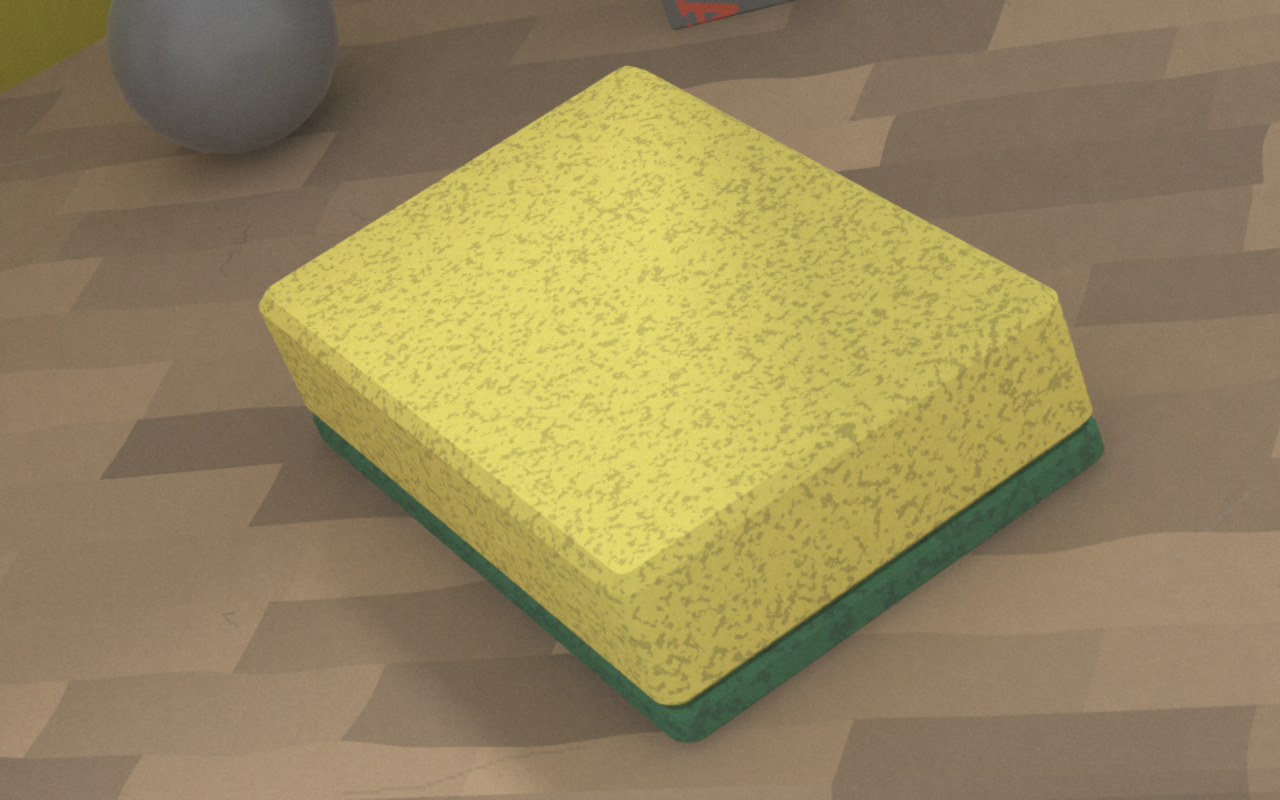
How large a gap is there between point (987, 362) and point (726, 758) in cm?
6.3

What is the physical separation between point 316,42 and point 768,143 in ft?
0.422

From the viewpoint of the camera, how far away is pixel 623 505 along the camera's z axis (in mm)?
413

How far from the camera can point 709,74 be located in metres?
0.557

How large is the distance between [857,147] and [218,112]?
12.2cm

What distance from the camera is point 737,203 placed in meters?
0.462

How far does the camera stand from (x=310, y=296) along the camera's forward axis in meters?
0.481

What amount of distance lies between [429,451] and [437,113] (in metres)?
0.148

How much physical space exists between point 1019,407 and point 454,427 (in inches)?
3.12

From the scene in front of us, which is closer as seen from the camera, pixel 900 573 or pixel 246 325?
pixel 900 573

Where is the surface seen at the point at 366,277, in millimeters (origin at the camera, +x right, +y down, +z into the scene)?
(-42, -19, 480)

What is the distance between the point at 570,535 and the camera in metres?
0.411

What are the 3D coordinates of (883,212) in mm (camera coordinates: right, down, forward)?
(35, -27, 448)

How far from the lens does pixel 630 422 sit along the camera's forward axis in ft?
1.401

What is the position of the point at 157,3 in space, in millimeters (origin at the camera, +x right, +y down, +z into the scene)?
(-87, -71, 563)

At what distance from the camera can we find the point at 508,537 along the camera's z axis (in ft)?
1.415

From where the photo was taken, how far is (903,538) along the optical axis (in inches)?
16.55

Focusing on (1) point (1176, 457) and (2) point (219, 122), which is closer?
(1) point (1176, 457)

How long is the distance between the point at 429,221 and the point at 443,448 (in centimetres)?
6.0

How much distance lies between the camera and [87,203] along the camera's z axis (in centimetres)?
59.5
